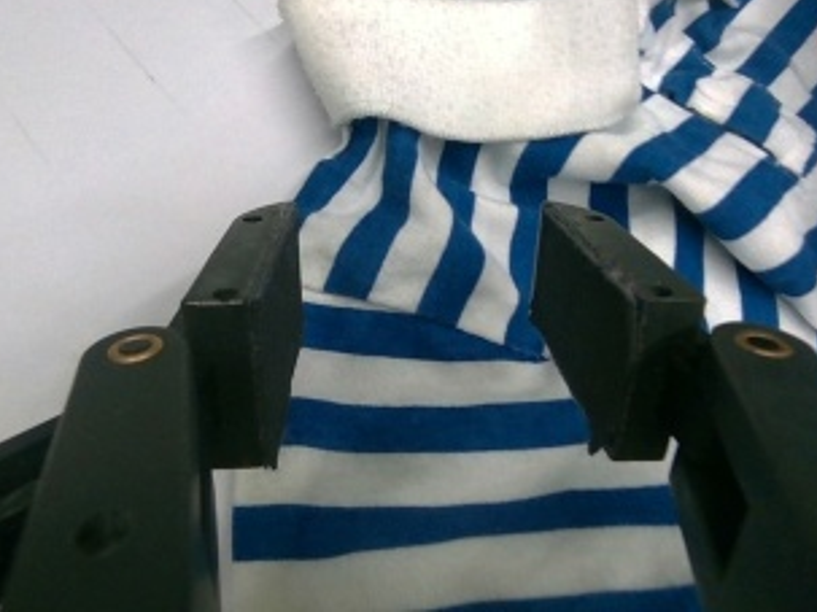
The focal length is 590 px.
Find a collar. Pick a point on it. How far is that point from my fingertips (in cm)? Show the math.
Where the fingertips would meet: at (415, 263), depth: about 10.8 cm
Collar: at (465, 57), depth: about 13.5 cm
Forward = object depth - fingertip depth = 13.5 - 10.8 = 2.7 cm
Right of the fingertips: about 1.3 cm
Down from the fingertips: about -4.9 cm
Straight-line distance = sqrt(forward^2 + right^2 + down^2) = sqrt(2.7^2 + 1.3^2 + (-4.9)^2) = 5.7 cm
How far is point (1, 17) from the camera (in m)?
0.142
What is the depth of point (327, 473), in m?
0.110
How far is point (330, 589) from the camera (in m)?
0.103
